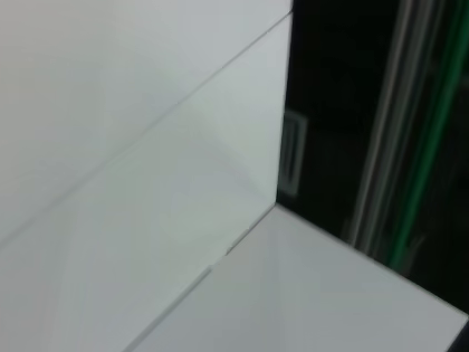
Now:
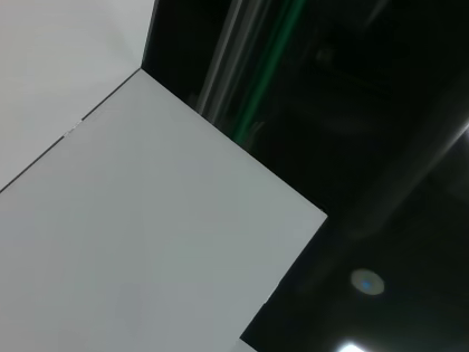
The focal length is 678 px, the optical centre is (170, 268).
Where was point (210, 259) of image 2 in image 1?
out of view
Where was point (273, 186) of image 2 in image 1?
[408, 295]
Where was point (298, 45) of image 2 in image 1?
[446, 162]
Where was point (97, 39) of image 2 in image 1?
[231, 188]
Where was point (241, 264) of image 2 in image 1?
out of view
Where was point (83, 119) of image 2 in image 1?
[226, 253]
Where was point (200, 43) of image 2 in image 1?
[347, 172]
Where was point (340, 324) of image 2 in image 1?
out of view
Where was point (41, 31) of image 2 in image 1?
[183, 189]
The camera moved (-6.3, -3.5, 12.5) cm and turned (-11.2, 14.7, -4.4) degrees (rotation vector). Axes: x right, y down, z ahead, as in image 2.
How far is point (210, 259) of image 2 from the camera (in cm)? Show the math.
Match in image 1: out of view, so can't triangulate
Estimated depth ≈ 99.3 cm
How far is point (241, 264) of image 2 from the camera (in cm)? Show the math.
Match in image 1: out of view, so can't triangulate
Estimated depth ≈ 100.4 cm
